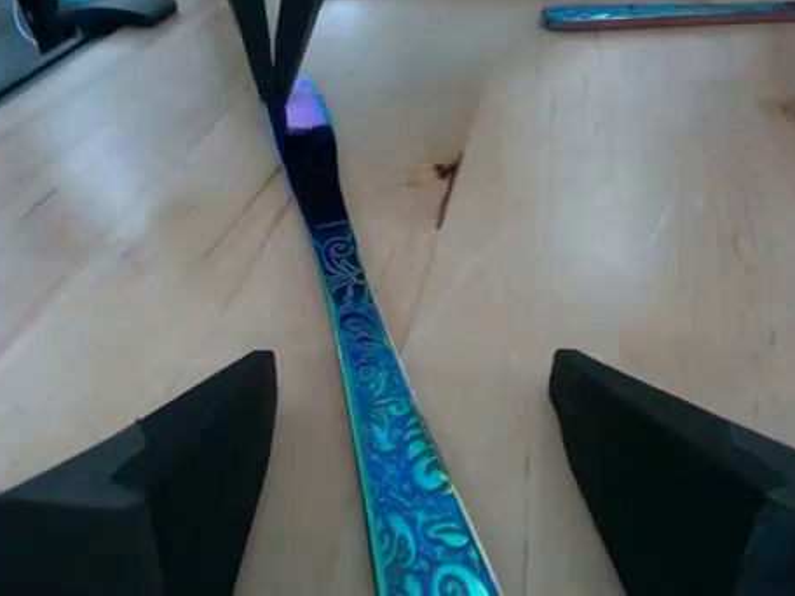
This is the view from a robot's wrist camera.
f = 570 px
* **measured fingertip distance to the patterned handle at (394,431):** 19 mm
